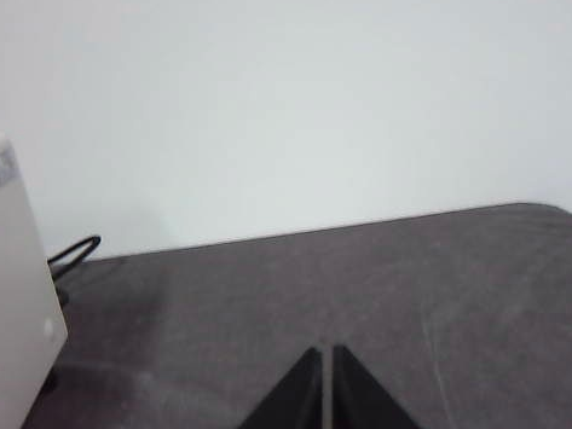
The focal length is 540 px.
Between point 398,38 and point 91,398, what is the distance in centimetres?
50.8

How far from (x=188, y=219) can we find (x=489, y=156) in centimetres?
40.7

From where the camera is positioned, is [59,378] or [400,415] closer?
[400,415]

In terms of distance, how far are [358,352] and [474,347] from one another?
96 mm

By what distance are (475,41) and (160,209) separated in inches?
17.58

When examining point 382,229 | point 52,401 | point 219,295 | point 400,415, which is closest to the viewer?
point 400,415

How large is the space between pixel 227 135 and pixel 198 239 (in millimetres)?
146

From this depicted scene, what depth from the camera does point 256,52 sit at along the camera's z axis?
65.4cm

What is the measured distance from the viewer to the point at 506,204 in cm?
76.3

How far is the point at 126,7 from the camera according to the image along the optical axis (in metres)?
0.628

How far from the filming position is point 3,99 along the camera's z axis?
0.655 m

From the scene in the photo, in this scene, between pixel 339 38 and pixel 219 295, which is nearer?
pixel 219 295

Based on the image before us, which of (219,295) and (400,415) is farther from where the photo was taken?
(219,295)

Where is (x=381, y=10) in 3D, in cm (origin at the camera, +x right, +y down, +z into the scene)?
(11.2, -23.9, 64.3)

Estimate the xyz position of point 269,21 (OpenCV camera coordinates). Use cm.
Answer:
(-1.9, -22.3, 64.2)

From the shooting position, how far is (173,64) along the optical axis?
65.3cm

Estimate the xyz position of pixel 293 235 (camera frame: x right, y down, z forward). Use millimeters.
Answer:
(10, 28, 743)

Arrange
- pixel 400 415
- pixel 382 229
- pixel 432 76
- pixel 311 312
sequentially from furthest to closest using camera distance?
1. pixel 382 229
2. pixel 432 76
3. pixel 311 312
4. pixel 400 415

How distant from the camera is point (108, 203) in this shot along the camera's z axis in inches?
27.89

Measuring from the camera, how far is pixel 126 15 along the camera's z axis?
2.070ft

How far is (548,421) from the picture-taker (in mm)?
348

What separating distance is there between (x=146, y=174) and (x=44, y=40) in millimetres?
182

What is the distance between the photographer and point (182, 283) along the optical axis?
632 mm
